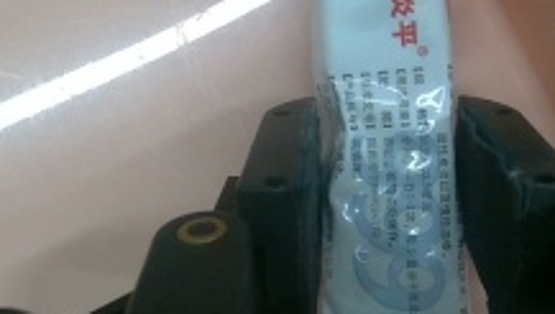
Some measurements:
The distance from the camera to the white ointment tube at [387, 67] is 94 millimeters.
distance from the white ointment tube at [387, 67] to the basket floor at [44, 26] is roughly 67 millimeters
The camera sees the basket floor at [44, 26] at a depth of 115 millimeters.
Point [464, 274] lies at roughly 92 millimeters from the camera.
Out of point [461, 284] and point [26, 259], the one further from the camera is point [26, 259].
